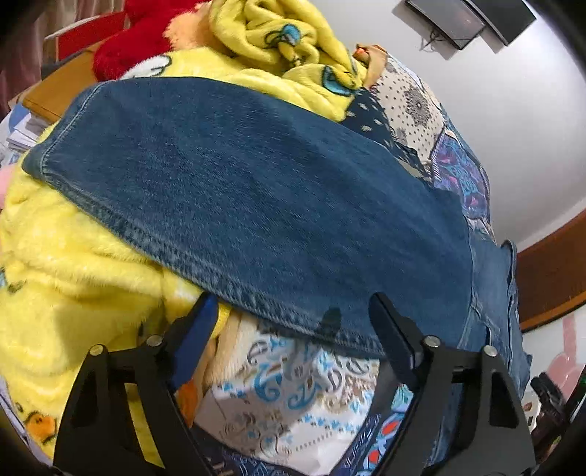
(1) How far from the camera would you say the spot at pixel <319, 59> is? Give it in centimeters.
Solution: 20.2cm.
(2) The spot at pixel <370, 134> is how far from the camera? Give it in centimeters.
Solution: 18.7cm.
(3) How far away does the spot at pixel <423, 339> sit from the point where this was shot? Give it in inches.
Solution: 2.7in.
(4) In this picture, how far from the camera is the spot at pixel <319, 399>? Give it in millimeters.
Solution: 119mm.
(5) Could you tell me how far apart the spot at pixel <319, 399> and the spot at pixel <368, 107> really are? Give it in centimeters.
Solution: 27.6cm.
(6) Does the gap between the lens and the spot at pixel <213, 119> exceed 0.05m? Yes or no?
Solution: Yes.
